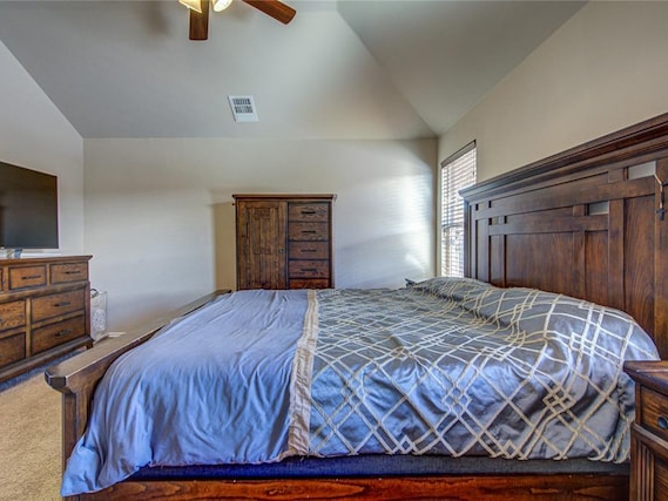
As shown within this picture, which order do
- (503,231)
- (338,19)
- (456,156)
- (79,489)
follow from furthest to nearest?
(456,156) > (338,19) > (503,231) > (79,489)

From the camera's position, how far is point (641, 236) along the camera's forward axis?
4.26 feet

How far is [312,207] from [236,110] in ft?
4.52

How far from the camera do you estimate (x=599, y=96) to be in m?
1.63

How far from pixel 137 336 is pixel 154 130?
321 cm

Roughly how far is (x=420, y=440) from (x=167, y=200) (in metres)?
3.88

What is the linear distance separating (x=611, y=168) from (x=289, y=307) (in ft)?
5.75

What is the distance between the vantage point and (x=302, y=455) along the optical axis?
43.0 inches

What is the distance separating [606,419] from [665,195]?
0.81 m

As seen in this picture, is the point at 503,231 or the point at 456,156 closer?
the point at 503,231

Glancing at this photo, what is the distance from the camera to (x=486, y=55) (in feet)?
7.73

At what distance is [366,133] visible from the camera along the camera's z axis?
391 cm

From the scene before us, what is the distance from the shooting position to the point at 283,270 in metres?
3.49

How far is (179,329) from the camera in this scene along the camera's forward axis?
1.54 meters

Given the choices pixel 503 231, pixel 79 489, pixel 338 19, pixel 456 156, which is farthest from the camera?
pixel 456 156

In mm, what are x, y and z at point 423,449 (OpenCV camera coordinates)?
(295, 664, 1105)

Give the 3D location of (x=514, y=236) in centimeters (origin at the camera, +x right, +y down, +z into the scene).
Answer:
(114, -9, 212)

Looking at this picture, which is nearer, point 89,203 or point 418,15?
point 418,15

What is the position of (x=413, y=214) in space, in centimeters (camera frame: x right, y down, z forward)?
(97, -44, 404)

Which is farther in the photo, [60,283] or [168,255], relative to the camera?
[168,255]

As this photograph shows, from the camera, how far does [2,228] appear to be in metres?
2.71

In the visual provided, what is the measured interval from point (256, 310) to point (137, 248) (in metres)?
2.75

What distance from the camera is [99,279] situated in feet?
12.9
